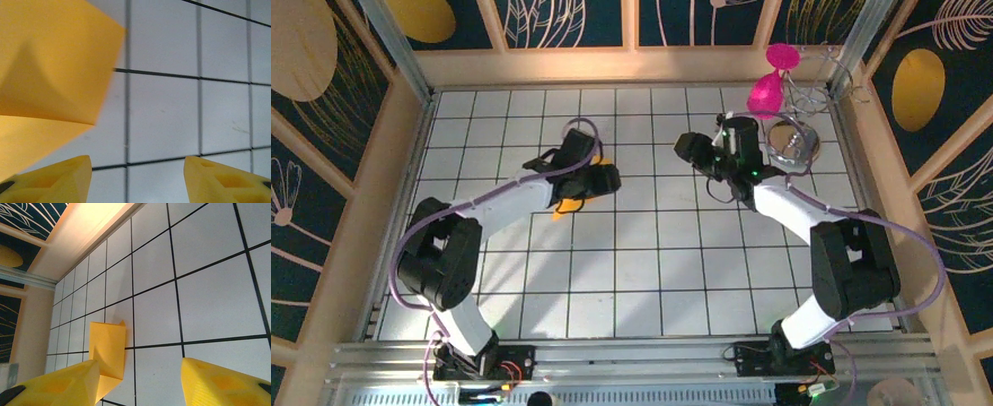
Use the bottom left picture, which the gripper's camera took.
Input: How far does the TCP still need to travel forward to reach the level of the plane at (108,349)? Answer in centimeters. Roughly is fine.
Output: approx. 19 cm
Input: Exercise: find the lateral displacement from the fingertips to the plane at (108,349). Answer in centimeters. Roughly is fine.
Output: left 6 cm
